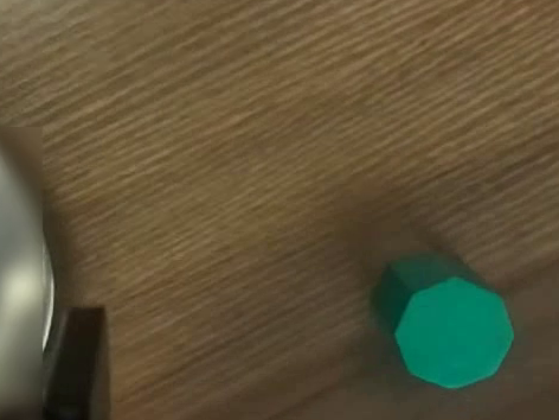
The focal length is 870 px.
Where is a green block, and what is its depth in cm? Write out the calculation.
Position in the image: (442, 313)
Edges: (408, 256), (481, 378)
Size in the image = sqrt((481 - 408)^2 + (378 - 256)^2) = 142 px
Real size: about 5.1 cm
Depth = focal length * real size / size in the image = 870 * 5.1 / 142 = 31.2 cm
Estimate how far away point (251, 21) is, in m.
0.311
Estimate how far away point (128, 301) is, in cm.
33.7
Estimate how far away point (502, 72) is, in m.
0.313
